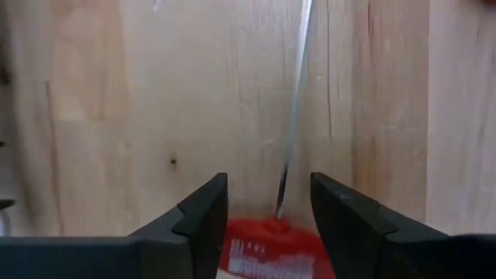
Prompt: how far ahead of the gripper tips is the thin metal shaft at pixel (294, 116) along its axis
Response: 0.6 centimeters

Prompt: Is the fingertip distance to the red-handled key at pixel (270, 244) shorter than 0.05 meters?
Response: Yes

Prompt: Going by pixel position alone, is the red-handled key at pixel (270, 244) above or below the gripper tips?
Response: Below

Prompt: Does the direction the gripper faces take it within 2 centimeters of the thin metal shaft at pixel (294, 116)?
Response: No

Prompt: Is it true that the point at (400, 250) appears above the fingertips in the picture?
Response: No

